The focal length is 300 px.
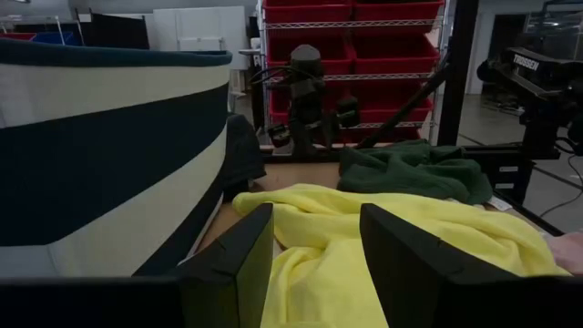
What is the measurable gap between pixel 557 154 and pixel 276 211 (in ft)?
2.579

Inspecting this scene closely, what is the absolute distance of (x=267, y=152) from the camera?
0.821m

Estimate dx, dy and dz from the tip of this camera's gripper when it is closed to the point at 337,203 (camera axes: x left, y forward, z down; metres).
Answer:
(-0.045, 0.262, 0.027)

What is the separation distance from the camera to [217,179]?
39.2 centimetres

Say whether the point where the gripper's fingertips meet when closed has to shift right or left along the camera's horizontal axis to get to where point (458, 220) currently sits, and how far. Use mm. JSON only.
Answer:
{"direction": "right", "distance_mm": 164}

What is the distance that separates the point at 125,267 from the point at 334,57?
81.79 inches

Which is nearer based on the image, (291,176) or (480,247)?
(480,247)

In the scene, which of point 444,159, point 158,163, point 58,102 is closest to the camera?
point 58,102

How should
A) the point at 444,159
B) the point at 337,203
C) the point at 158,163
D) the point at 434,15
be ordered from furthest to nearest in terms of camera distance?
the point at 434,15
the point at 444,159
the point at 337,203
the point at 158,163

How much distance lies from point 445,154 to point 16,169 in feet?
2.011

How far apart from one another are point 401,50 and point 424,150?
172.4 centimetres

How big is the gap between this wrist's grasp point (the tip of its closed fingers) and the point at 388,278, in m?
0.033

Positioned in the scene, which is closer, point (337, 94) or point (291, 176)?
point (291, 176)

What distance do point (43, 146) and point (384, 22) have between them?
2122 millimetres

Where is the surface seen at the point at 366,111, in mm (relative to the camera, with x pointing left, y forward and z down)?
(-505, 2044, -383)

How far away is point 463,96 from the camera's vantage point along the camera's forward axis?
69.1 cm

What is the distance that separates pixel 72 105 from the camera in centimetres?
17.0

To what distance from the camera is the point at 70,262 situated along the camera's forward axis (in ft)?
0.615

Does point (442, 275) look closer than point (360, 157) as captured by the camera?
Yes

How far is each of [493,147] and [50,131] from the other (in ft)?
2.981

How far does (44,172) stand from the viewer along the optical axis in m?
0.164

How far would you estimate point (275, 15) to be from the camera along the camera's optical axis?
195.8 cm

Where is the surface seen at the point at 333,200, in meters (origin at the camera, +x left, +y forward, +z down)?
(-0.051, 0.376, 0.043)

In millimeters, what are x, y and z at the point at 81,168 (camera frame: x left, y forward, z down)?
(134, 185, 1)

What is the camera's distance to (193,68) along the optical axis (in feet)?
0.843

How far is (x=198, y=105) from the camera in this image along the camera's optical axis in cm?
28.1

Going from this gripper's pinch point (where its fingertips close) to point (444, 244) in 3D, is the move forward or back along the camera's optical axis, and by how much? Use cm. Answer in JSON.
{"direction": "back", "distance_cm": 3.6}
